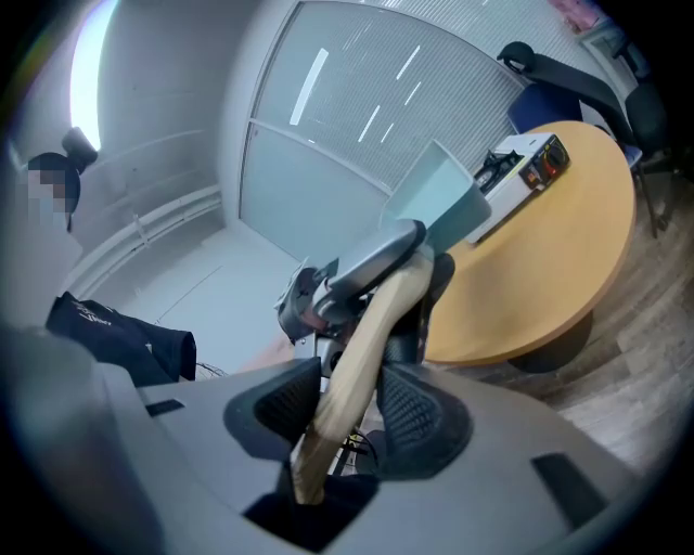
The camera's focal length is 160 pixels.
Operator: Check whether the distance from the camera to the surface at [321, 202] is below 60 inches.
Robot: Yep.
Operator: Could you work out the distance between the surface at [418, 239] and the surface at [371, 281]?
Robot: Approximately 1.5 inches.
Operator: The surface at [270, 249]: how much farther than the surface at [403, 278]?
Robot: Approximately 63.5 inches.
Operator: From the viewpoint of this shot, is the surface at [449, 266] under 7.6 inches away?
Robot: Yep.
Operator: Report the depth value at the surface at [371, 281].
Robot: Approximately 4.0 inches.
Operator: Next, the distance between the surface at [403, 278] and the surface at [449, 266].
Robot: Approximately 2.4 inches.
Operator: Need depth of the surface at [418, 239] from the camera.
Robot: Approximately 3.5 inches.
